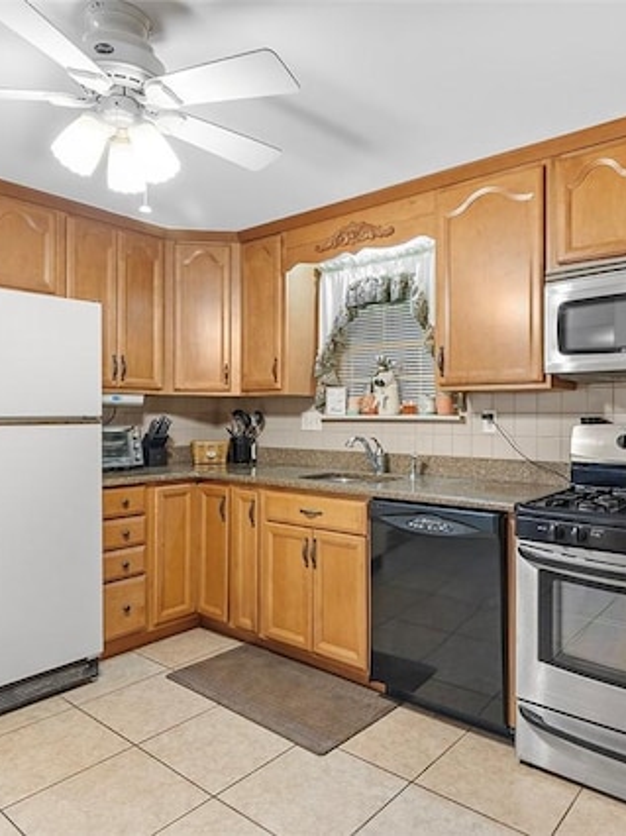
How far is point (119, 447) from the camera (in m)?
3.439
